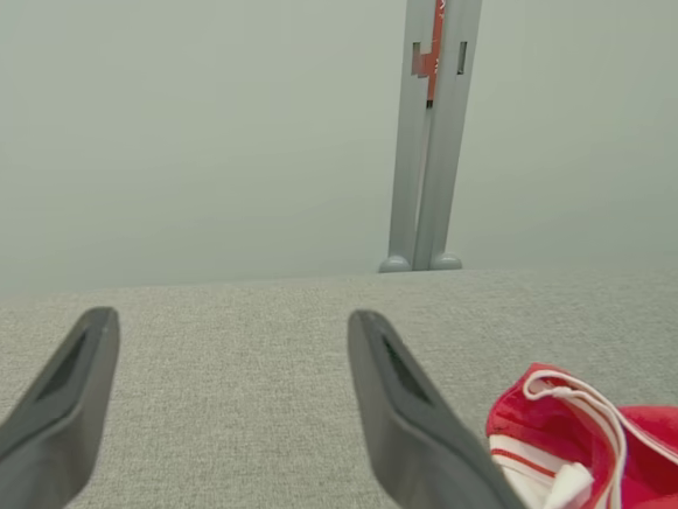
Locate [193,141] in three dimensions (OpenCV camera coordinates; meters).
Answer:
(-0.173, -0.135, 0.675)

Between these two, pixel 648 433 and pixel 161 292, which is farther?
pixel 161 292

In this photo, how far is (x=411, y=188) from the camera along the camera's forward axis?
0.751m

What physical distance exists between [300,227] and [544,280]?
0.356 m

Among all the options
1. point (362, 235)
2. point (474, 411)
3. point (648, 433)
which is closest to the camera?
point (648, 433)

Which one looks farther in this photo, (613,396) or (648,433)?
(613,396)

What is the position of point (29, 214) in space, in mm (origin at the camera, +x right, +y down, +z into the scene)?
(-390, -54, 673)

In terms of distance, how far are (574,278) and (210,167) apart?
41.8 centimetres

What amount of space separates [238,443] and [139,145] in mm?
491

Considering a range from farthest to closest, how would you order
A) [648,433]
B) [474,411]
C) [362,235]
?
[362,235] > [474,411] > [648,433]

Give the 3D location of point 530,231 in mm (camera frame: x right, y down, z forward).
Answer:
(238, -27, 802)

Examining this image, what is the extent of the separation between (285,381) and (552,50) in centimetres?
55.2

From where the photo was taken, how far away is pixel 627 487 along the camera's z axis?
0.222 m

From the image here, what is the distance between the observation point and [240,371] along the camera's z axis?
324 millimetres

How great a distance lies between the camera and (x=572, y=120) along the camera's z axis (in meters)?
0.745

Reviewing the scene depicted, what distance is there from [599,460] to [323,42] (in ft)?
1.779

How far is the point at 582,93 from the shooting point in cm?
73.4

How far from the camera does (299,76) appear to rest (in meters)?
0.668

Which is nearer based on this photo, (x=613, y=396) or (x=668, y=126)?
(x=613, y=396)

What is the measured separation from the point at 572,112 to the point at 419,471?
2.401ft

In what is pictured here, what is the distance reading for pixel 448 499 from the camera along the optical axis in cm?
7.3

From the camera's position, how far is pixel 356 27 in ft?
2.160

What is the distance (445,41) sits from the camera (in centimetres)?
68.1
